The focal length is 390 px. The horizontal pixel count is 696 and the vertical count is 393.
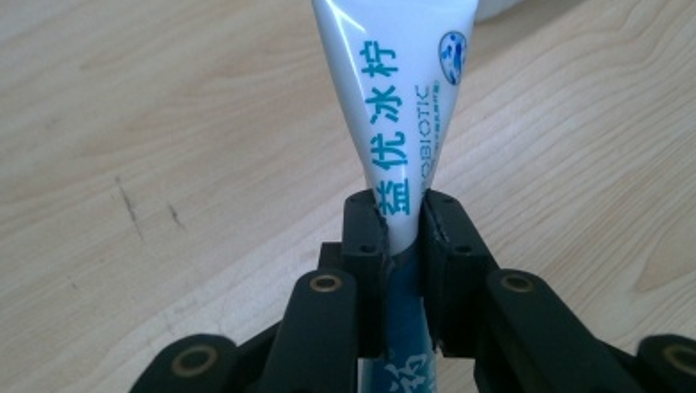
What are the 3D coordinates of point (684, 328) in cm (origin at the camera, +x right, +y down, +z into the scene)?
(17.0, 6.7, 18.8)

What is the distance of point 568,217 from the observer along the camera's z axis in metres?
0.205

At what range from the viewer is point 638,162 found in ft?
0.693

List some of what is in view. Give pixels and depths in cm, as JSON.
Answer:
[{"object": "tube", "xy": [401, 121], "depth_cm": 8.2}]

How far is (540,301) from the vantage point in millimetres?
63

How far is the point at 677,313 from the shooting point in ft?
0.622

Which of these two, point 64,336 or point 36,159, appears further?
point 36,159

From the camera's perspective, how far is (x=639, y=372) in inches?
2.15

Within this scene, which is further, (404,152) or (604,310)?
(604,310)

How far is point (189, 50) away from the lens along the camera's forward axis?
9.70 inches

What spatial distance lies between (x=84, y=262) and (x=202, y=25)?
159 mm

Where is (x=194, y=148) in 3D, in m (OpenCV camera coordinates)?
(-0.089, -0.028, 0.228)

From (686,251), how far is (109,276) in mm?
309

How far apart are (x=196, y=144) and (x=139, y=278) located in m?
0.080

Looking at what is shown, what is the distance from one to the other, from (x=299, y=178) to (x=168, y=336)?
0.107m

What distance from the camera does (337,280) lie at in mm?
71

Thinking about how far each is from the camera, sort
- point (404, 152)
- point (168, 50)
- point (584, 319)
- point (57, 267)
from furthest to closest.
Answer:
point (168, 50) > point (57, 267) > point (584, 319) > point (404, 152)

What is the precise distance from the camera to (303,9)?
0.250m
